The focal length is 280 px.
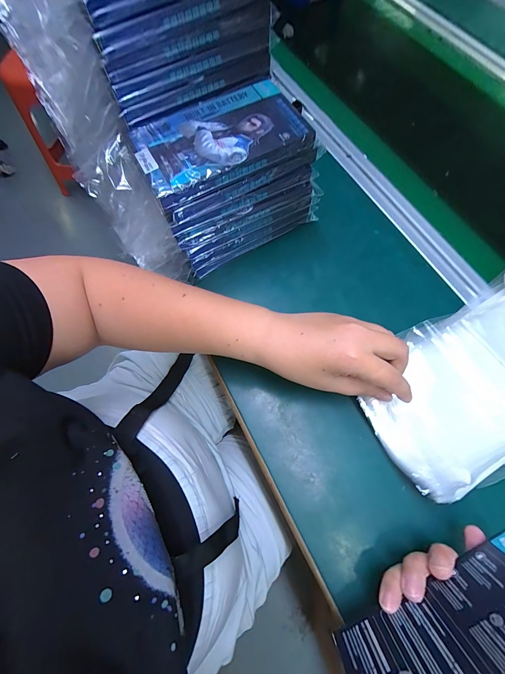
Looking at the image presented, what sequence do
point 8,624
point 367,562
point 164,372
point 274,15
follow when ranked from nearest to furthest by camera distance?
point 8,624
point 367,562
point 274,15
point 164,372

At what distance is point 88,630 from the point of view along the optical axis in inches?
5.51

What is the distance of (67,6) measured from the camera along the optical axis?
218mm

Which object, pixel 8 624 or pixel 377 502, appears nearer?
pixel 8 624

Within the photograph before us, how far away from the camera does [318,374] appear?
0.756 feet

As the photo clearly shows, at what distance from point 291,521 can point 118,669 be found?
0.542 ft

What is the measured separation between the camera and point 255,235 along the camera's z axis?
0.347m

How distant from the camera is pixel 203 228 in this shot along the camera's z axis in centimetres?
30.2

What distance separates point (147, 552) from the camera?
0.168 meters

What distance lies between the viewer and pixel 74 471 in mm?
175

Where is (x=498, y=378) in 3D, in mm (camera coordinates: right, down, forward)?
(242, 42, 274)

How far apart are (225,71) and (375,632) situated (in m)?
0.504

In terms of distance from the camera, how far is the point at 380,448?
0.277m

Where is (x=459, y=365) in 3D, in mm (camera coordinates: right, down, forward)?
(212, 30, 285)

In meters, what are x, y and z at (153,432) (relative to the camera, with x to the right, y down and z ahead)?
(-0.116, 0.113, 0.325)

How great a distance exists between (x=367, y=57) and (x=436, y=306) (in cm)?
76.5

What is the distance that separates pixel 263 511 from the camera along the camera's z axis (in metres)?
0.390

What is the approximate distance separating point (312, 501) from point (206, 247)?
287mm

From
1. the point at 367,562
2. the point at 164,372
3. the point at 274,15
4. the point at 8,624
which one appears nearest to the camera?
the point at 8,624

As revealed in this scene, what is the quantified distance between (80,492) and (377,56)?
1030 mm

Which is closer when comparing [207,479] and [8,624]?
[8,624]

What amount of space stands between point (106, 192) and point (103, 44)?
0.115m
